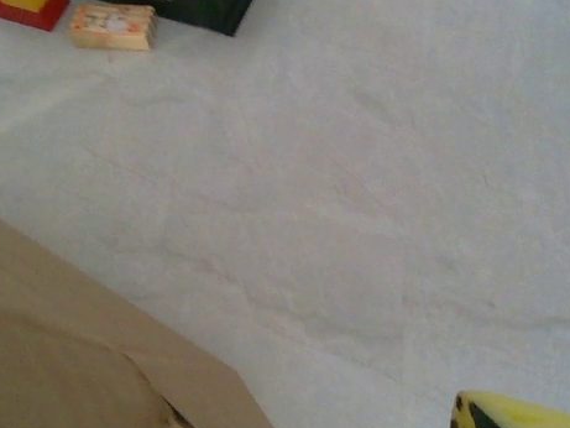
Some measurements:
Operator: What's the range from the camera to pixel (255, 327)? I need it in cm. Tell me briefly.
Robot: About 27.8 cm.
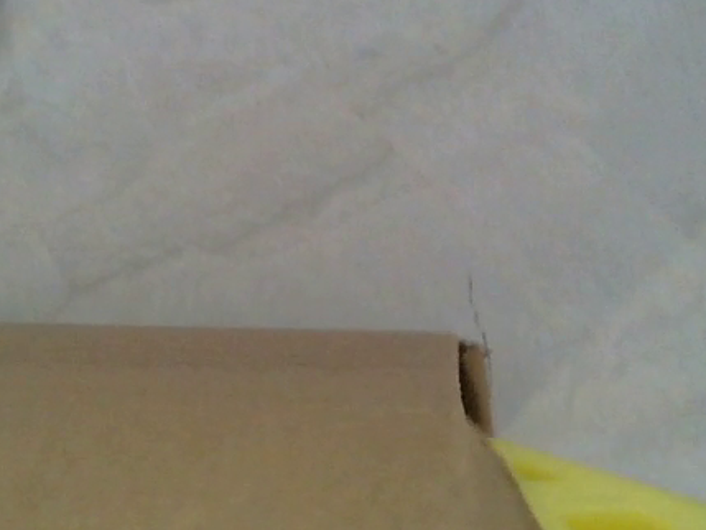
Operator: What's the range from the camera to pixel (566, 125)? I need it in cm. Tell me briefly.
Robot: About 27.4 cm.
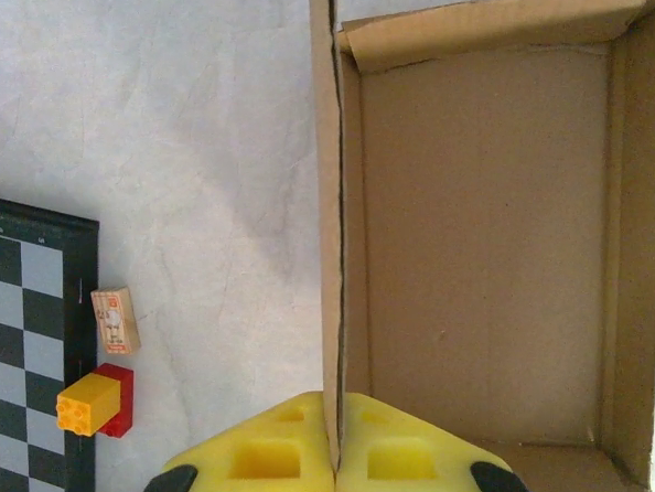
Operator: What's the range from the camera to pixel (245, 207)? I need it in cm. Tell me briefly.
Robot: About 34.3 cm.
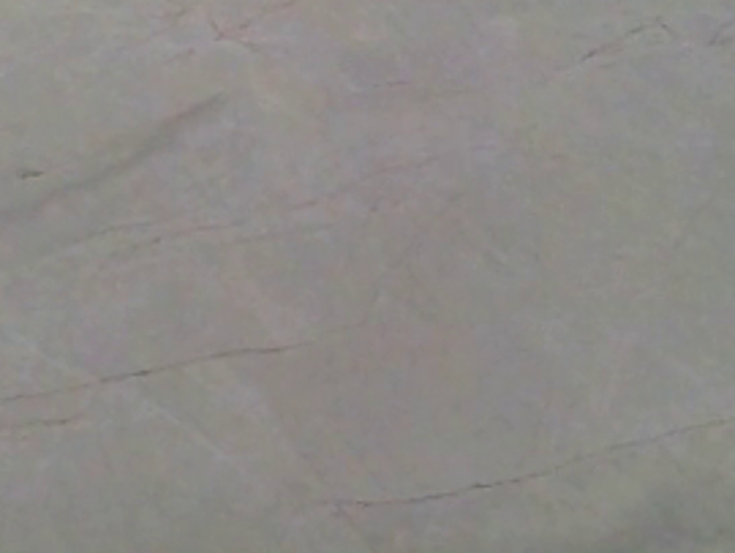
Operator: What's the range from the camera to pixel (643, 47)? I need it in cm. Tell me briefly.
Robot: About 25.0 cm.
